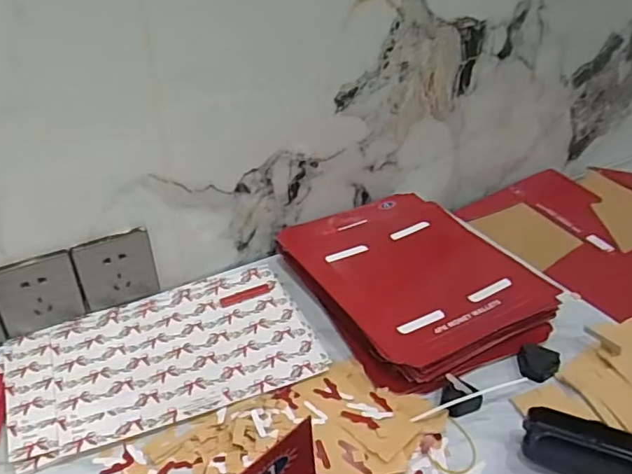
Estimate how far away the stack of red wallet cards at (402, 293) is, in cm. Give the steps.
Endpoints: (365, 371), (559, 287)
Physical size ≈ 24.9 cm
Size in the image = √((559 - 365)² + (371 - 287)²) = 211 px
Focal length ≈ 550 px
Depth = focal length · physical size / size in the image = 550 · 24.9 / 211 = 64.9 cm
